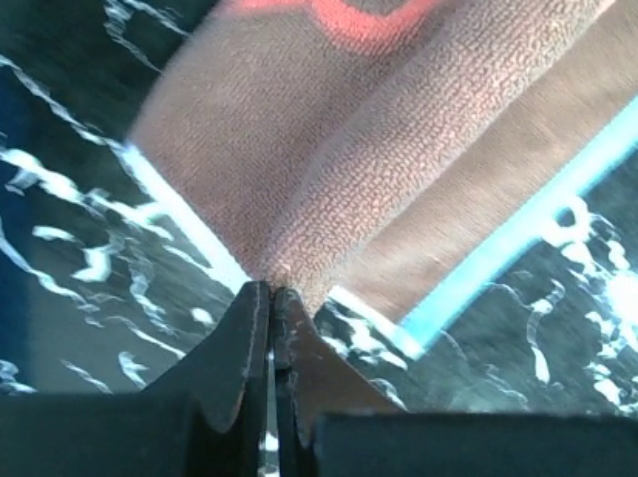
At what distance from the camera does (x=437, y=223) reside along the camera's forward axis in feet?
0.772

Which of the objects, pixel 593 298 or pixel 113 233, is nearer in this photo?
pixel 113 233

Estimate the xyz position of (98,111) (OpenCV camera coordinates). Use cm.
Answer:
(-8.1, -4.7, 21.5)

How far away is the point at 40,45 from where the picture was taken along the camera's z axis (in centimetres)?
20.5

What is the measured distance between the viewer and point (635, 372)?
29.0 cm

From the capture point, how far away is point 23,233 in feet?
0.747

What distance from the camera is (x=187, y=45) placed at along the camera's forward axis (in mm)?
209

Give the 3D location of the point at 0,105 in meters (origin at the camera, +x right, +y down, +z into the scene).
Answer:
(-0.116, -0.048, 0.210)

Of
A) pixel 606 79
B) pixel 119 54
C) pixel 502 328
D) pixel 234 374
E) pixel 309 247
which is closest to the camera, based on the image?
pixel 234 374

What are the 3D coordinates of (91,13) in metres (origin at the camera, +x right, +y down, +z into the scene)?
(-0.079, -0.079, 0.203)

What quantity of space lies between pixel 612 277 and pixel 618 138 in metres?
0.062

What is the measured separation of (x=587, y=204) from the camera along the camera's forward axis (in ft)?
0.837

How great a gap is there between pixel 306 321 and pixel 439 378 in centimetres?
17.8

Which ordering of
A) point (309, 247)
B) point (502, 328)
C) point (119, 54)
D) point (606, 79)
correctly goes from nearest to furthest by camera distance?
point (309, 247)
point (119, 54)
point (606, 79)
point (502, 328)

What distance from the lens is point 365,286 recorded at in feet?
0.805

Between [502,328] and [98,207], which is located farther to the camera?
[502,328]

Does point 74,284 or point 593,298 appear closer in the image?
point 74,284

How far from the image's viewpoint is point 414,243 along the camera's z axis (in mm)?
238

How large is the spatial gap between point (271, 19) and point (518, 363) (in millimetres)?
187

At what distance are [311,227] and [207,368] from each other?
0.197ft

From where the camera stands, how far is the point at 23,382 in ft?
0.820

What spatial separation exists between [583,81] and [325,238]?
13.9cm

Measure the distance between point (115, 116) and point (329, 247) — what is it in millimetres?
116
